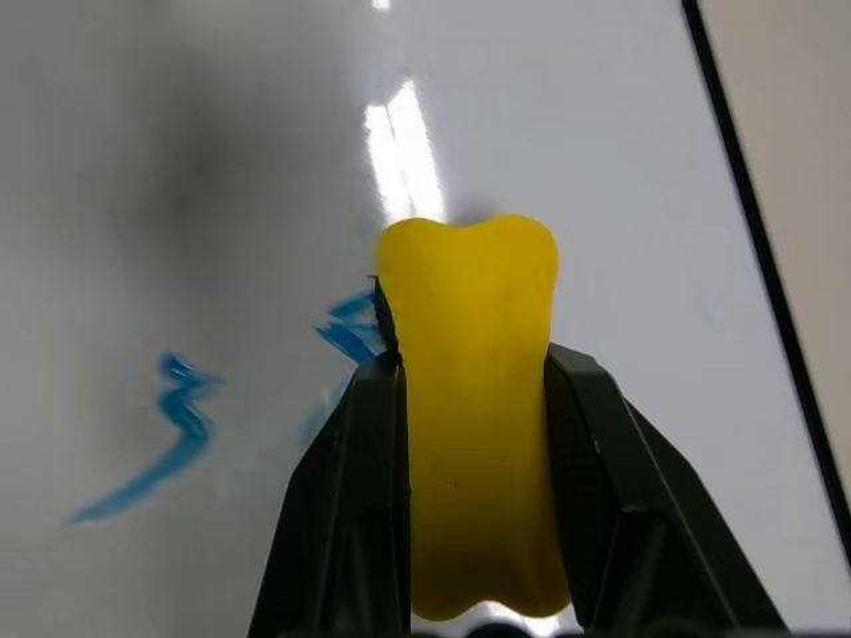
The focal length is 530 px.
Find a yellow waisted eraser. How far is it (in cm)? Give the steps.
Pixel: (468, 291)
Edges: (466, 229), (481, 600)
Span in the image = sqrt((481 - 466)^2 + (600 - 229)^2) = 371 px
True span: about 6.0 cm
Distance from the camera = focal length * true span / span in the image = 530 * 6.0 / 371 = 8.6 cm
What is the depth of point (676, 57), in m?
0.126
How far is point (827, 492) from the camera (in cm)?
12.4
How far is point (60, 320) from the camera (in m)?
0.110
